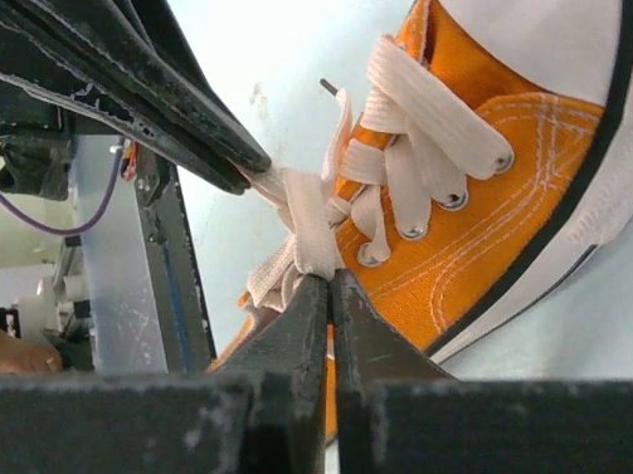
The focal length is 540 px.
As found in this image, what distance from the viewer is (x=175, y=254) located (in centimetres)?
49.4

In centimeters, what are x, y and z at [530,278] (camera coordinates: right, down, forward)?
(6.0, 1.2, 15.0)

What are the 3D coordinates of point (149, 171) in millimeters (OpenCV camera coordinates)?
(-158, -62, 514)

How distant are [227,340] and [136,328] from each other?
263mm

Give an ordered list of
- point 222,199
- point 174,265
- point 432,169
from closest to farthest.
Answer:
1. point 432,169
2. point 222,199
3. point 174,265

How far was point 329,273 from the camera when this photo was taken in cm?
13.5

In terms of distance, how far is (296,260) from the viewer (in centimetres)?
13.7

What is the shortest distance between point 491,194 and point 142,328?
0.541m

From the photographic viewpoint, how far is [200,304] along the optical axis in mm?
452

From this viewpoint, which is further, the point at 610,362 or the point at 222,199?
the point at 222,199

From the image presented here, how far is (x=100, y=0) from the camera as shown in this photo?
109 millimetres

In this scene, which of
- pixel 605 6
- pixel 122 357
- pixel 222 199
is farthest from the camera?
pixel 122 357

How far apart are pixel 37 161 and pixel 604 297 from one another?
0.962 metres

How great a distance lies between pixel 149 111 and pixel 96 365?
33.96 inches

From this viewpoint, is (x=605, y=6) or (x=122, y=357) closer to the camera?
(x=605, y=6)

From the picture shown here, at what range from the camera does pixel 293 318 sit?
10.5 centimetres

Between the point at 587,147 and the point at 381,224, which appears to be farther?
the point at 381,224

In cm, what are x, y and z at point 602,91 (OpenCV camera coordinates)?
(6.5, -3.3, 12.0)

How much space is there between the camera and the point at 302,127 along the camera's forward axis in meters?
0.292

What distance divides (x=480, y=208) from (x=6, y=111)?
0.429m

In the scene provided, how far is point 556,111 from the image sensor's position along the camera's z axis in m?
0.127

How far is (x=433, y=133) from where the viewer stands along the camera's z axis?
0.460ft

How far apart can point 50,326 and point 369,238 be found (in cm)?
107.7
